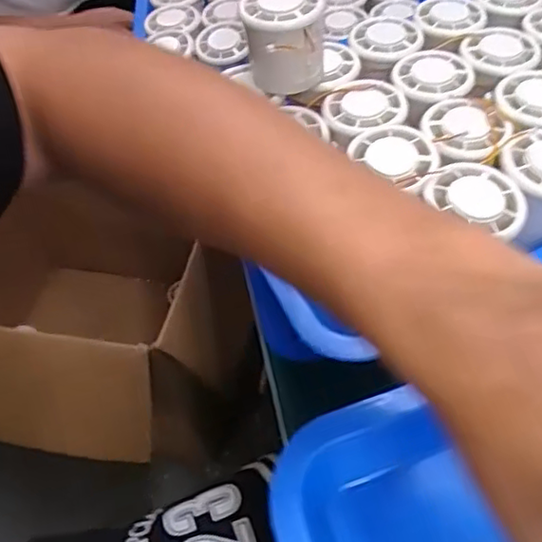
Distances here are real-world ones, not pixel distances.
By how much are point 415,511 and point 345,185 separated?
0.178 meters

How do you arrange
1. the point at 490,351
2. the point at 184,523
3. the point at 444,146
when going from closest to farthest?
the point at 490,351
the point at 444,146
the point at 184,523

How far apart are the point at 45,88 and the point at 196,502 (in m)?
0.426

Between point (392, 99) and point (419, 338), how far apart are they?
264mm

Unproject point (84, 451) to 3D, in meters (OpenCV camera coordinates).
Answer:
(-0.252, 0.240, 0.889)

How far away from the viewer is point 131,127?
24.3 cm

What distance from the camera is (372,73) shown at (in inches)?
16.50

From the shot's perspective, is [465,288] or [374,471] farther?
[374,471]

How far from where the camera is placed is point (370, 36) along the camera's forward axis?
17.51 inches

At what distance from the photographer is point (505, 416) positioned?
0.517 ft

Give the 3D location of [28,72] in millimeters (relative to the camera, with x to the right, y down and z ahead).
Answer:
(-101, -83, 250)

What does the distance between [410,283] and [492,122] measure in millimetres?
239

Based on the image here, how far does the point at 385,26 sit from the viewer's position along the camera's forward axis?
450 millimetres

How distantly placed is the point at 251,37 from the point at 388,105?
10.2cm

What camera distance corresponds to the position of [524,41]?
41.8 cm

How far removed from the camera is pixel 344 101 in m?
0.397

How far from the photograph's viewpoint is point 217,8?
23.41 inches

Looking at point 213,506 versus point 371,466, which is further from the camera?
point 213,506

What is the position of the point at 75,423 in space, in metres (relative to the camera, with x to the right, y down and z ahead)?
(-0.262, 0.201, 0.878)

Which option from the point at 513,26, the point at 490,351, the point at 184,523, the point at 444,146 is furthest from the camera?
the point at 184,523

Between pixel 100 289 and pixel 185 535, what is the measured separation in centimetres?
91.1

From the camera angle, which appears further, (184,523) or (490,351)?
(184,523)

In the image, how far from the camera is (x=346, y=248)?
0.620ft
